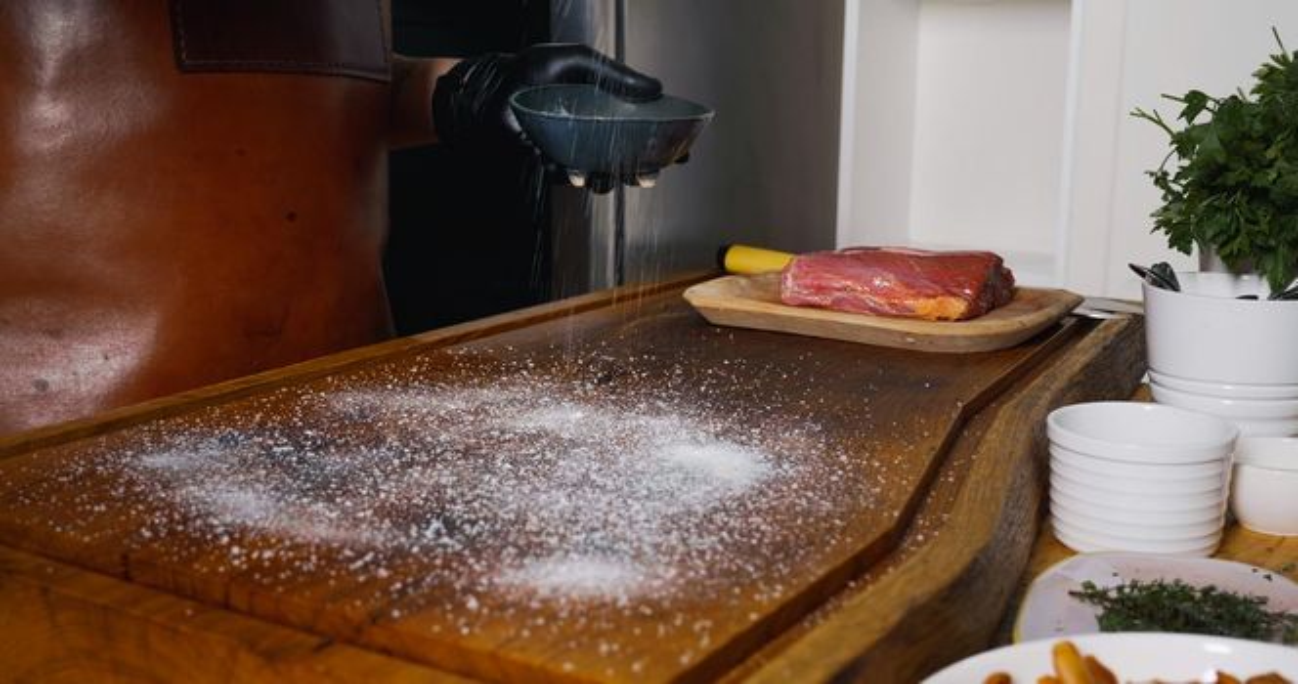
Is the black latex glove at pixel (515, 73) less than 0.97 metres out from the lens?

no

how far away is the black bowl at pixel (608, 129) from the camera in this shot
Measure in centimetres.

138.5

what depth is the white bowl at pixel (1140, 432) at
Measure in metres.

1.168

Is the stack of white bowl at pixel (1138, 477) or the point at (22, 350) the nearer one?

stack of white bowl at pixel (1138, 477)

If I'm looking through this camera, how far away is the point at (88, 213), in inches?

54.5

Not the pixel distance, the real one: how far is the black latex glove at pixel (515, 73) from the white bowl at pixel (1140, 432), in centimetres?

60.8

